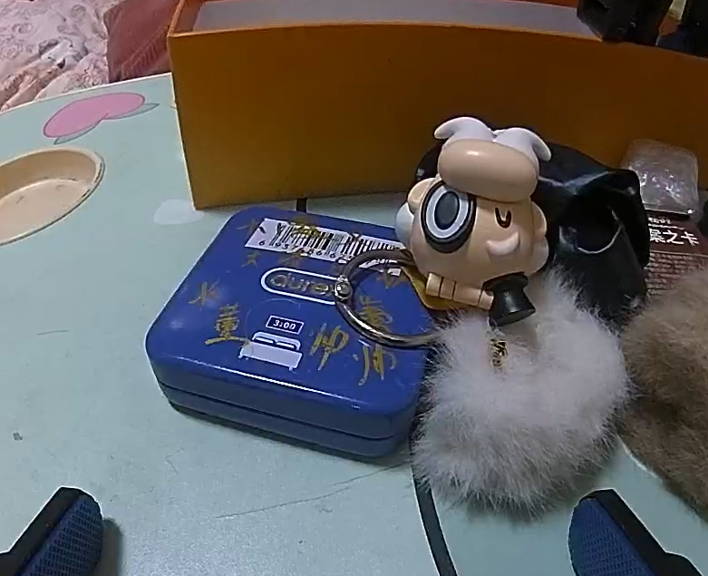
The surface at (584,302) or the surface at (315,208), farther from camera?
1. the surface at (584,302) 2. the surface at (315,208)
2
The surface at (29,149) is how far from the camera?
1. 166 millimetres 2. 114 millimetres 3. 242 millimetres 4. 354 millimetres
3
Which is the far one, the surface at (436,274) or the surface at (153,564)?
1. the surface at (153,564) 2. the surface at (436,274)
2
I need the actual distance from the surface at (29,149) to the surface at (315,208), not the on-screen one.
1. 293 millimetres 2. 161 millimetres 3. 534 millimetres 4. 88 millimetres
2
